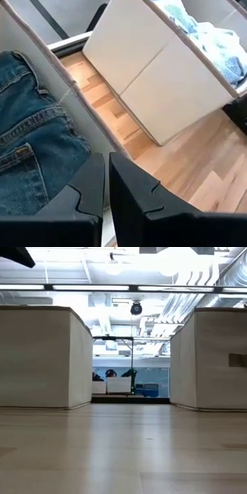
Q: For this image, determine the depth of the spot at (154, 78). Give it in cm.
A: about 52 centimetres
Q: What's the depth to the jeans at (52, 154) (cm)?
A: about 25 centimetres
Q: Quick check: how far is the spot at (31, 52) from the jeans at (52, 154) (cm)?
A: about 12 centimetres
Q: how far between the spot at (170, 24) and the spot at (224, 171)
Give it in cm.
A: about 38 centimetres
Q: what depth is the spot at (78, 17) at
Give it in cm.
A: about 208 centimetres
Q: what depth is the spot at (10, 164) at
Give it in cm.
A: about 24 centimetres
